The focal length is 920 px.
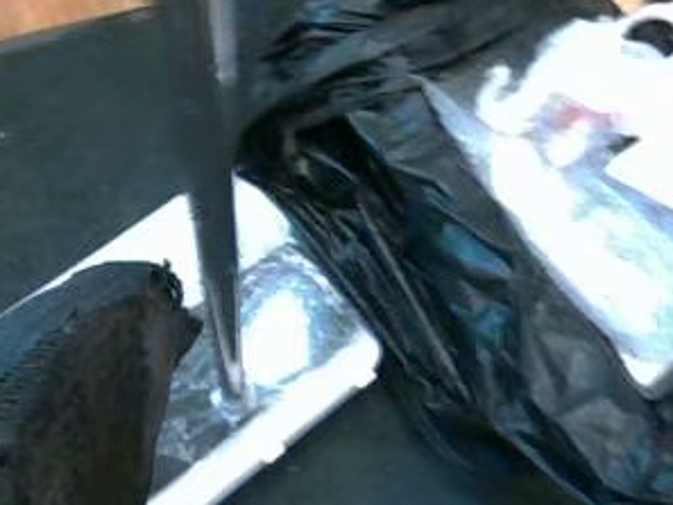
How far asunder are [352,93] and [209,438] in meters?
0.27

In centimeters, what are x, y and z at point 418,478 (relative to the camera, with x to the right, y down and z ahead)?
(6.5, 17.8, 73.1)

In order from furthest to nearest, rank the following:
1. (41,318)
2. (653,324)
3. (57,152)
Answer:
(57,152) → (653,324) → (41,318)

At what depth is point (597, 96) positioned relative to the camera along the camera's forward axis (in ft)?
2.19

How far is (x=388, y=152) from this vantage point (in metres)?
0.64

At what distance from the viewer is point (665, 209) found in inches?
25.23

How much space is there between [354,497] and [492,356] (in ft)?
0.61

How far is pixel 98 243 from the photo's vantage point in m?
0.80

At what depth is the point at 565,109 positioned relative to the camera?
26.31 inches

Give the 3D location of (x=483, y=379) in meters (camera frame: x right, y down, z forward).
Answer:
(0.100, 0.086, 0.627)

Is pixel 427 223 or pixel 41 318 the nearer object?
pixel 41 318

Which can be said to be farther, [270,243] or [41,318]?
[270,243]

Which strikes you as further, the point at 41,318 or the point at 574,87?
the point at 574,87

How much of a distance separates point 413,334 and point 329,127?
0.538ft

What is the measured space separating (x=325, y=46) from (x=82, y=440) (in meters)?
0.59

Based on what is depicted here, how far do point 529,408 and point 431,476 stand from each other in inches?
6.37

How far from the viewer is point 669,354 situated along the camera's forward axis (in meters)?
0.61

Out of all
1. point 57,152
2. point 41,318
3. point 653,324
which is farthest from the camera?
point 57,152

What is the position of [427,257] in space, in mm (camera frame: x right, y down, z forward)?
(64, 3, 647)

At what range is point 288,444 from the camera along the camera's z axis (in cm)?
69.4

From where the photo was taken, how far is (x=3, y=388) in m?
0.07

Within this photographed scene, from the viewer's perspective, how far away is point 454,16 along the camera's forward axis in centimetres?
65.8

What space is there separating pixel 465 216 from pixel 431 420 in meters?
0.19
